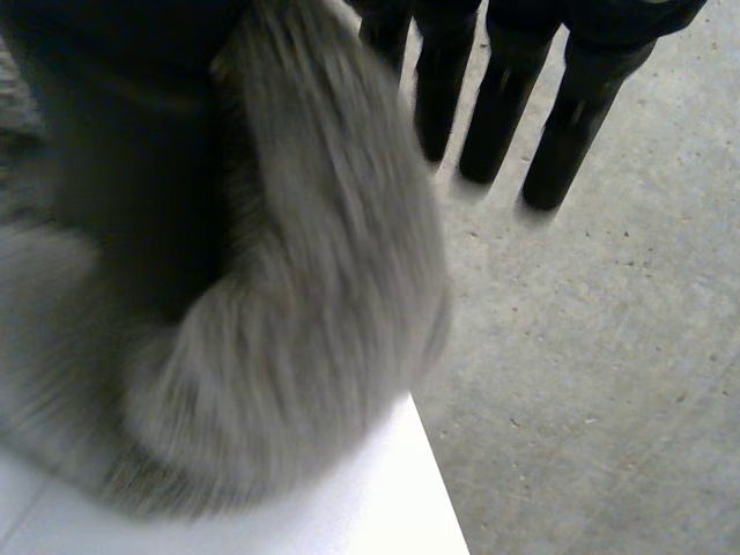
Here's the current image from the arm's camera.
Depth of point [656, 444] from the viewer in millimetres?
It's roughly 660 millimeters from the lens.
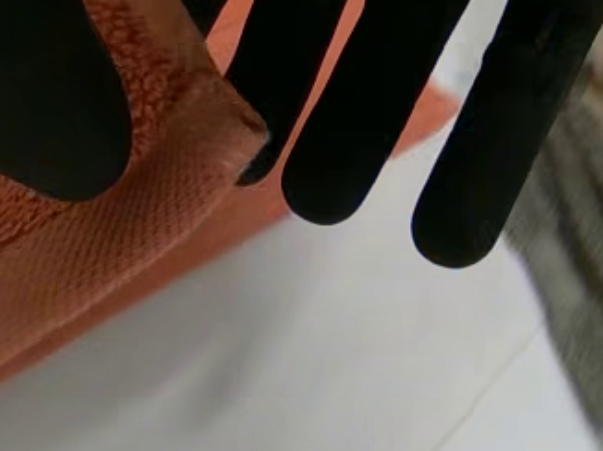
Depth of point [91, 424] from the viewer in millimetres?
It's roughly 206 millimeters from the lens.
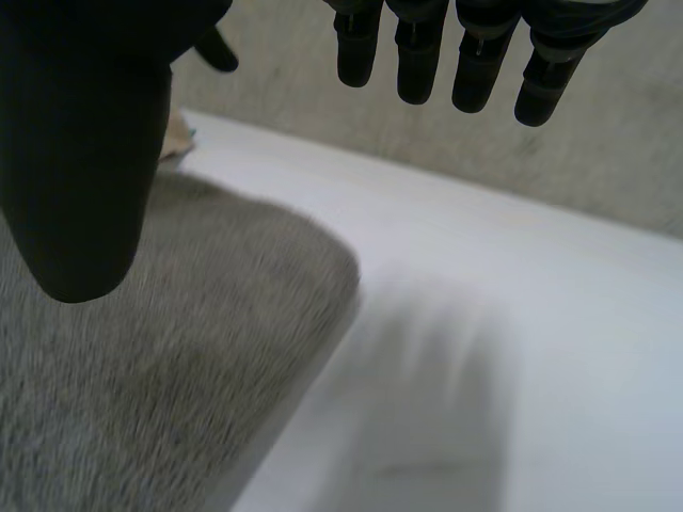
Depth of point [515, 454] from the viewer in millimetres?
It's roughly 184 millimeters from the lens.
